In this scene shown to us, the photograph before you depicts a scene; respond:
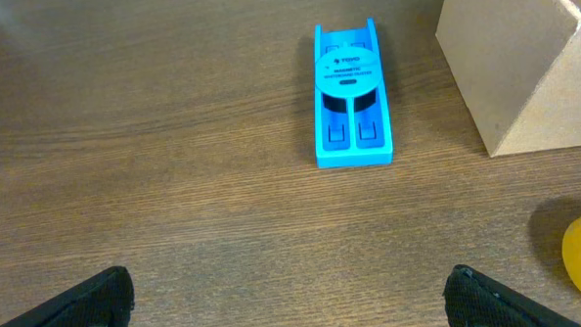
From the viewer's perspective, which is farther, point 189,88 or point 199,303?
point 189,88

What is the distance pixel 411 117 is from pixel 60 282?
28.3 centimetres

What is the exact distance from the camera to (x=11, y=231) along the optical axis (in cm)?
25.2

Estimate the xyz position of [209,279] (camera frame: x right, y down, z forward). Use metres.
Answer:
(-0.052, 0.075, 0.205)

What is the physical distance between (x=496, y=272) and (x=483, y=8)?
16.0cm

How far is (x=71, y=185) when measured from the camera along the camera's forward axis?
26.6cm

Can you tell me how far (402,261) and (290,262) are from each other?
69mm

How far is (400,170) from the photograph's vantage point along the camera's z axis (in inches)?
8.74

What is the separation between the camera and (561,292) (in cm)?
16.9

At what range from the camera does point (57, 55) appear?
1.221 ft

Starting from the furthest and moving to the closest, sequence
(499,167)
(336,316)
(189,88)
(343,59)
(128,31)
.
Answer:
(128,31) → (189,88) → (343,59) → (499,167) → (336,316)

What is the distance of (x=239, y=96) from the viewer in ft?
0.940

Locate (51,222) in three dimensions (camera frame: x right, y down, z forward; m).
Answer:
(-0.190, 0.047, 0.250)

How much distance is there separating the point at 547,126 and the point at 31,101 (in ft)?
1.488

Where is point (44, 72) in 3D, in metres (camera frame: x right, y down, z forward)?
(-0.278, -0.102, 0.359)

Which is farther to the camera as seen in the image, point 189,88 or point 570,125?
point 189,88

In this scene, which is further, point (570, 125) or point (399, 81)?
point (399, 81)

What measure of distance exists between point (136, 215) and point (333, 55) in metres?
0.197

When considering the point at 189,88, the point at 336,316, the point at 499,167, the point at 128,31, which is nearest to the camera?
the point at 336,316

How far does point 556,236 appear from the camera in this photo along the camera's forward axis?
183 millimetres

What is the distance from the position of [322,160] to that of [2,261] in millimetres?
253

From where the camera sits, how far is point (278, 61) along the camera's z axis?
0.302m

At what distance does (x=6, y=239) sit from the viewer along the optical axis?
249mm
